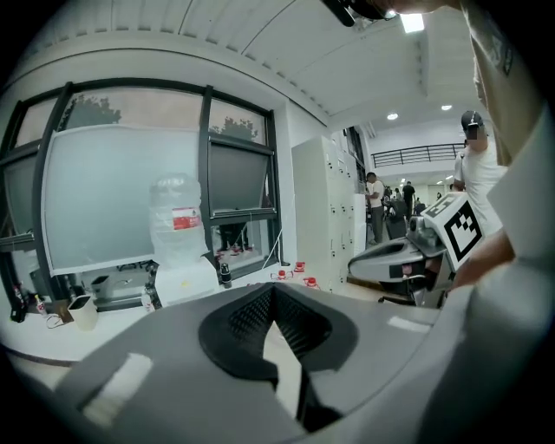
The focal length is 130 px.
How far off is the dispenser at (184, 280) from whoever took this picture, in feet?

1.7 ft from the camera.

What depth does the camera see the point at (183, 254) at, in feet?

Somewhere near 1.8 ft.

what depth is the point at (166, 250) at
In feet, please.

Around 1.7 ft.

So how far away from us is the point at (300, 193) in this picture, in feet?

Roughly 4.7 ft from the viewpoint.

